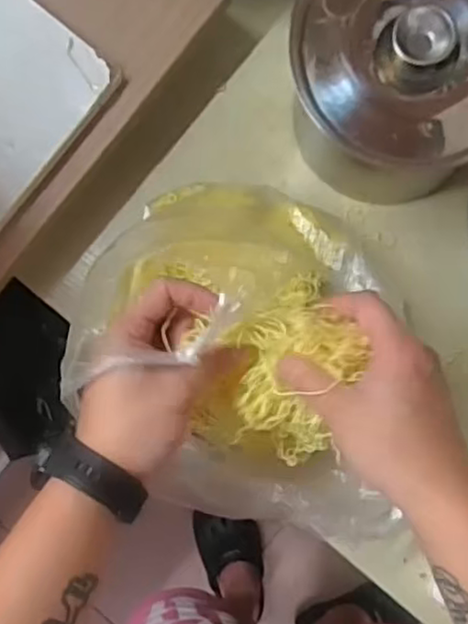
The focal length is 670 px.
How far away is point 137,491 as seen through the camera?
0.39 metres

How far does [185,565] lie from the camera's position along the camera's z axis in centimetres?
123.1

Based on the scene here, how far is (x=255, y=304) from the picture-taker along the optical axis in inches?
16.10

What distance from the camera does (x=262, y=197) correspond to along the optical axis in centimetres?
53.7

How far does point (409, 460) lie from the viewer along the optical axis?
0.37 metres

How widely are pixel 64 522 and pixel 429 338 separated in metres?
0.35

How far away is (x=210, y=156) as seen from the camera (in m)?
0.60

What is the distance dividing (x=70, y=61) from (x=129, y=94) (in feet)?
0.16

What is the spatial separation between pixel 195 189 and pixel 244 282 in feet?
0.49

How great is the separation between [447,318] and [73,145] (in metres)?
0.33

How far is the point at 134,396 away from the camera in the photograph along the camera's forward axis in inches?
14.91

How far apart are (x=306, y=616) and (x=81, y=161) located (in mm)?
1007

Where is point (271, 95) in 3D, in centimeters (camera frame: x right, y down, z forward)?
(2.9, -17.9, 61.0)

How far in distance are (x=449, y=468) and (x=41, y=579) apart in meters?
0.23

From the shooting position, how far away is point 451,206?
60.5 centimetres

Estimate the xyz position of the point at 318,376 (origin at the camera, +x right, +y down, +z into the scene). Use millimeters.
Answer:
(51, 41, 413)

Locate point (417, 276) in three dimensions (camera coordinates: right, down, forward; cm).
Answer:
(15.3, -2.6, 58.7)

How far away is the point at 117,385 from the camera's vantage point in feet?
1.25
